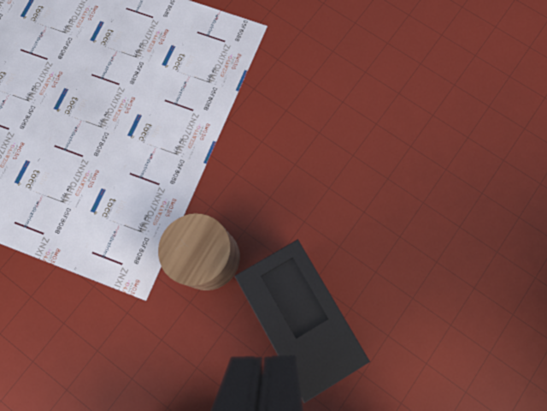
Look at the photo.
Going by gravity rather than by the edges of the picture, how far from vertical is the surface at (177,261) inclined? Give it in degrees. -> 90
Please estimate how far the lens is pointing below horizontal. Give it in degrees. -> 76
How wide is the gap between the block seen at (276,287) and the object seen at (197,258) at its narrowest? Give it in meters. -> 0.011
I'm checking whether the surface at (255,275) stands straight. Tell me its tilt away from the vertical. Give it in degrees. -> 90
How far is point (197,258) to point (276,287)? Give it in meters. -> 0.053
